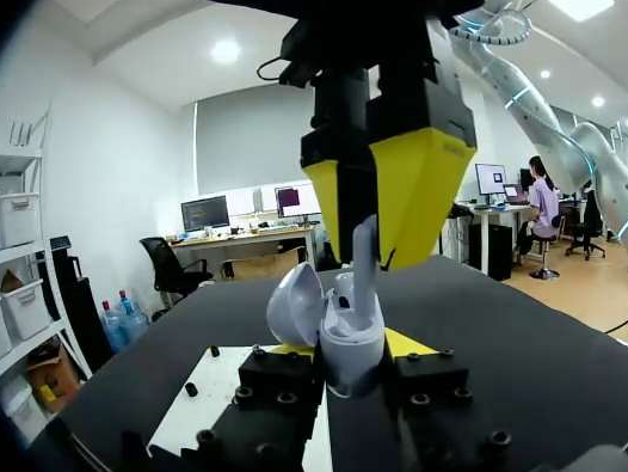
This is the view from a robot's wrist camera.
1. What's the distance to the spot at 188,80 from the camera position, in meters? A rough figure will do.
2.18 meters, roughly.
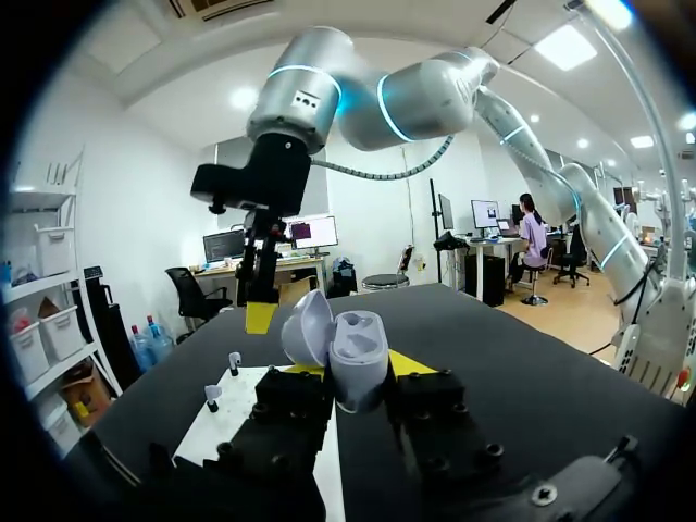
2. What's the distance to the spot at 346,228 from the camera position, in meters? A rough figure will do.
2.86 meters, roughly.
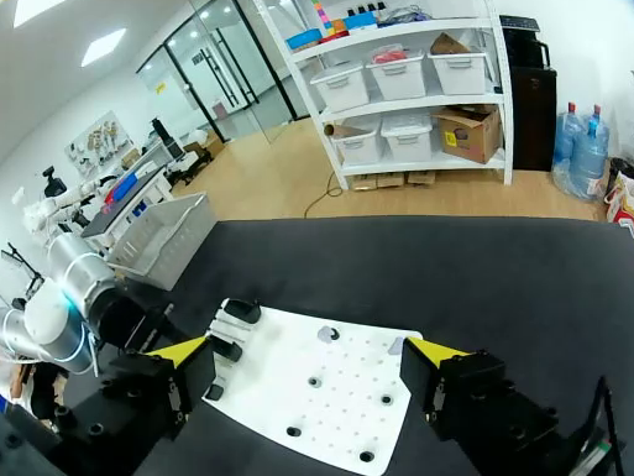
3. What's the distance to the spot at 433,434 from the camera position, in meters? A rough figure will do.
0.17 meters, roughly.
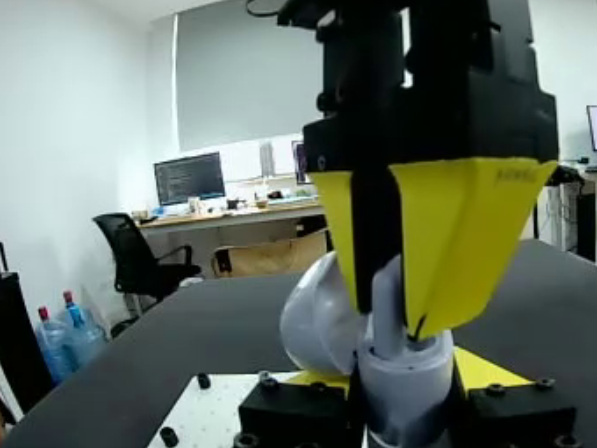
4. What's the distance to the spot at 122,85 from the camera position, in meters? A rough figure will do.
2.68 meters, roughly.
